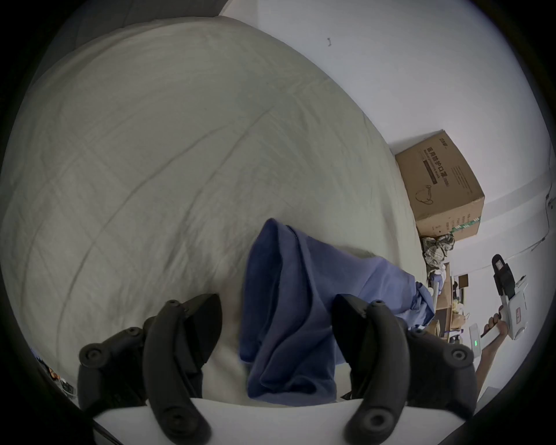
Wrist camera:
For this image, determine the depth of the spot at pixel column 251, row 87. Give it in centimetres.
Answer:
The depth is 20 cm.
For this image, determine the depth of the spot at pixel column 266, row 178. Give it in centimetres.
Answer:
The depth is 16 cm.
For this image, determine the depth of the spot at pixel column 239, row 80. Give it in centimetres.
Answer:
The depth is 19 cm.
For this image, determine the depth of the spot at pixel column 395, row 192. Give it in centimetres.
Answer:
The depth is 53 cm.
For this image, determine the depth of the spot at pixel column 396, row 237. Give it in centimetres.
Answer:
The depth is 39 cm.
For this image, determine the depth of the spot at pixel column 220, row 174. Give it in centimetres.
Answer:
The depth is 13 cm.
